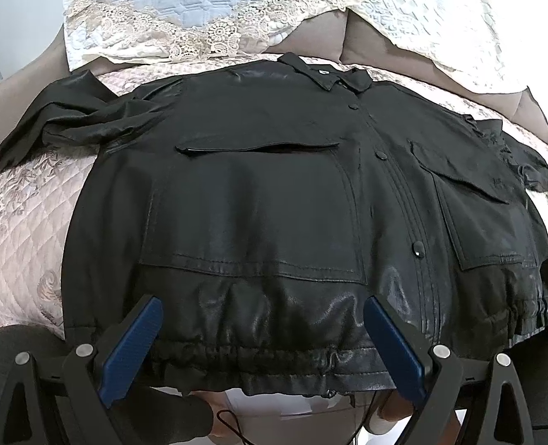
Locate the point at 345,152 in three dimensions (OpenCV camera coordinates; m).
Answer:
(0.078, -0.075, 0.263)

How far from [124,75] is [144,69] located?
0.047 meters

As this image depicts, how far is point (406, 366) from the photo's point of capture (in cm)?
6.7

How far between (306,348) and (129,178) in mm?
197

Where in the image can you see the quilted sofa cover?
[17, 238]

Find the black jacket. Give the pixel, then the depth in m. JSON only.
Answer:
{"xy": [265, 196], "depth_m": 0.199}

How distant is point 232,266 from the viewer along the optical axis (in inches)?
6.66

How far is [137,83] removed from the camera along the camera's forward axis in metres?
0.370

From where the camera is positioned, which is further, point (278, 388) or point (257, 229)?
point (257, 229)

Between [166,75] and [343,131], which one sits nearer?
[343,131]

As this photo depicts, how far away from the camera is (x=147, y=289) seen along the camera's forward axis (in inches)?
6.07

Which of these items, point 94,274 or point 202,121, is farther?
point 202,121

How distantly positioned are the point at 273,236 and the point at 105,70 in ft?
1.964

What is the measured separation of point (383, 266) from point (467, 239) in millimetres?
107

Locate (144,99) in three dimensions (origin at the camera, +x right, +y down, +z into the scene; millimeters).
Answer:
(-193, -186, 316)

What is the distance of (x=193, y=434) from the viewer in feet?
0.884

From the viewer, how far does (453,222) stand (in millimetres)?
212

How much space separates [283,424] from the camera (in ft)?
1.524

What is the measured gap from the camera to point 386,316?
89 millimetres
